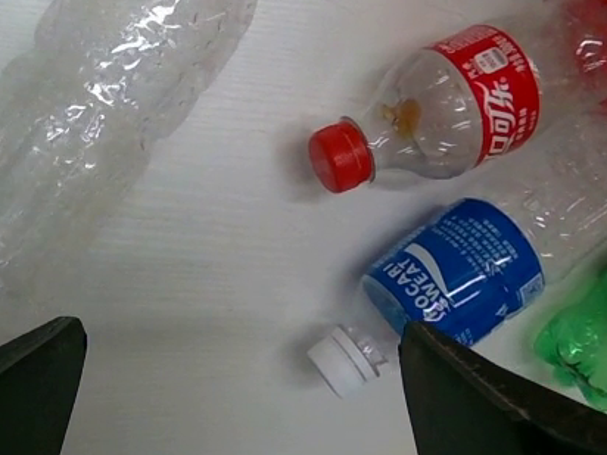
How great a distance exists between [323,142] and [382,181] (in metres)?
0.06

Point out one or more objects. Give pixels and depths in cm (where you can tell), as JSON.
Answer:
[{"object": "red-label bottle", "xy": [464, 109], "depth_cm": 25.3}, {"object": "blue-label bottle", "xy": [464, 279], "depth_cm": 27.3}, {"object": "clear bottle", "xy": [80, 114]}]

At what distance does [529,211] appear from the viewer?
0.940 ft

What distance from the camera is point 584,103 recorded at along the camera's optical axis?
286 mm

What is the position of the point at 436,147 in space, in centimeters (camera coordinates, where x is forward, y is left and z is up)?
(25.9, -5.8, 3.4)

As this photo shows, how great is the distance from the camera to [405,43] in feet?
0.98

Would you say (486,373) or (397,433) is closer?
(486,373)

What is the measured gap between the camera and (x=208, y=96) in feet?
0.88

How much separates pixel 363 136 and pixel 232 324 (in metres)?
0.12

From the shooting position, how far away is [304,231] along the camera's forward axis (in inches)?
11.78

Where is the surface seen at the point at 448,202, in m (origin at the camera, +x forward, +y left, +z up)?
(0.327, -0.079, 0.013)

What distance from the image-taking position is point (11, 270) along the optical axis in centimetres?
25.1

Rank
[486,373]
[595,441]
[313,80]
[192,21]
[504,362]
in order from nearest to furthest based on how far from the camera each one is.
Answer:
[595,441] → [486,373] → [192,21] → [313,80] → [504,362]

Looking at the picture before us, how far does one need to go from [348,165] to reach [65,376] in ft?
0.52

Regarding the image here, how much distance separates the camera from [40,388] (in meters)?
0.12

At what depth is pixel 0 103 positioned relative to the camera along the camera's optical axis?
23.6 cm

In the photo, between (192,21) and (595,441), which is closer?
(595,441)

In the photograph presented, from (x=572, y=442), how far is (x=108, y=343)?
0.790 ft
